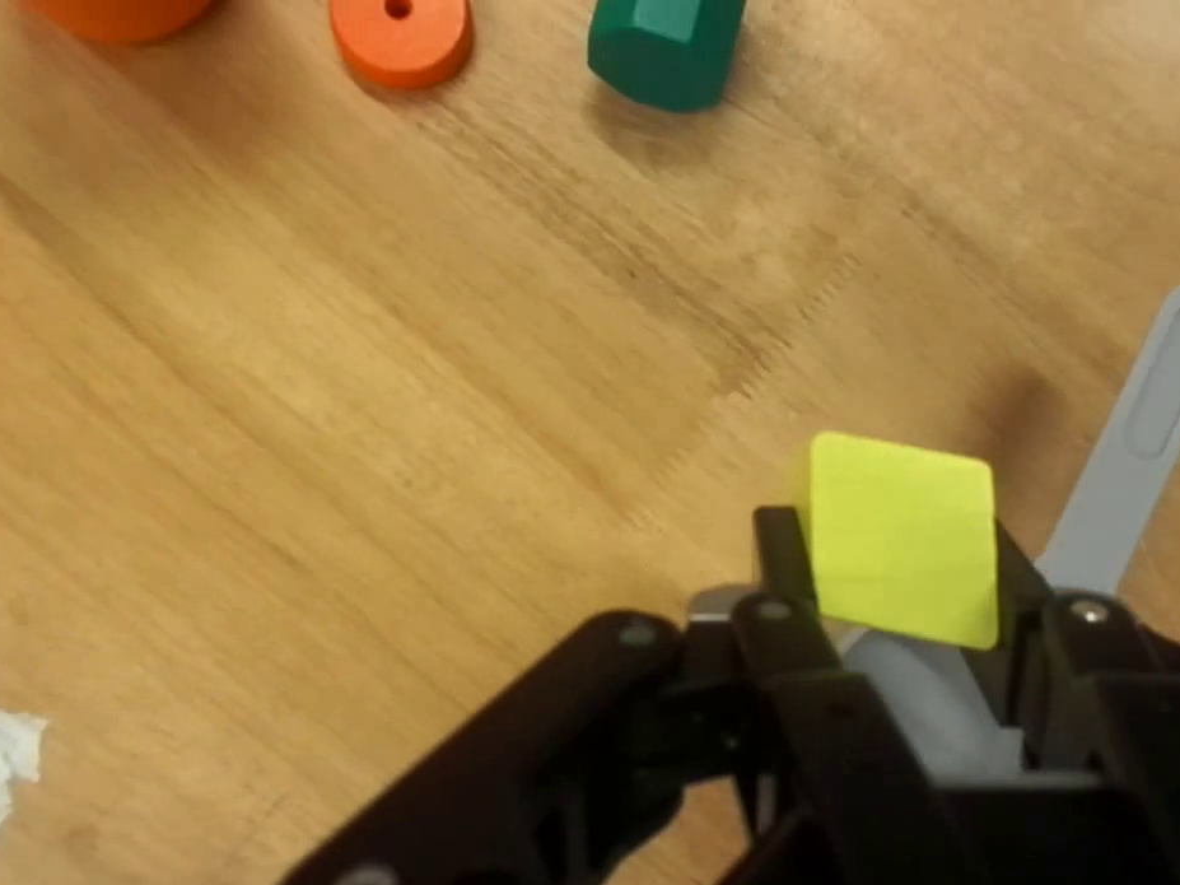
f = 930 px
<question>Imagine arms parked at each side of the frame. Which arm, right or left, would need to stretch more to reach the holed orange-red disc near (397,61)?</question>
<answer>right</answer>
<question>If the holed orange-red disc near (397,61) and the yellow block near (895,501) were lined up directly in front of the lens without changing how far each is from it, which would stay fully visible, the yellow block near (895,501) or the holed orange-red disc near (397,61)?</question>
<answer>the yellow block</answer>
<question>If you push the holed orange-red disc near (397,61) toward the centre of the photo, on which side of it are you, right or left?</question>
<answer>left</answer>
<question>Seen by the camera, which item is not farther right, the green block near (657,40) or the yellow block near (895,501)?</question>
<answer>the green block</answer>
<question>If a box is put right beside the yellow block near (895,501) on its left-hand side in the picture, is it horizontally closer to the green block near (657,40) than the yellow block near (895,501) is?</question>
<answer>yes</answer>
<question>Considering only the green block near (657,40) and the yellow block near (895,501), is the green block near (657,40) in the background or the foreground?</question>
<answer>the background</answer>
